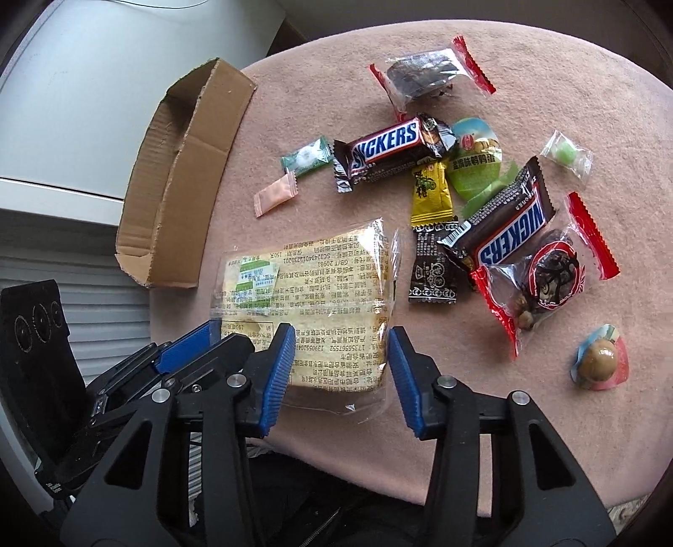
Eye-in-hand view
pixel (419, 106) depth value: 15.2 cm
estimated depth of pixel (206, 311): 24.2 cm
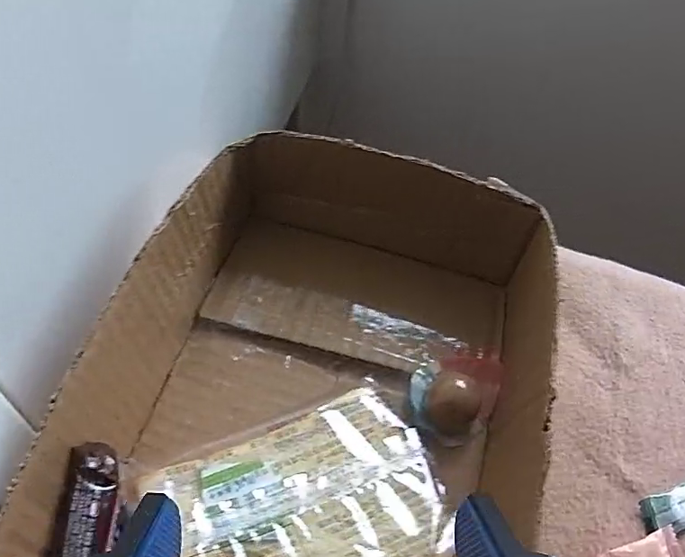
pixel (76, 431) depth value: 18.4 cm
estimated depth of pixel (622, 94): 64.2 cm
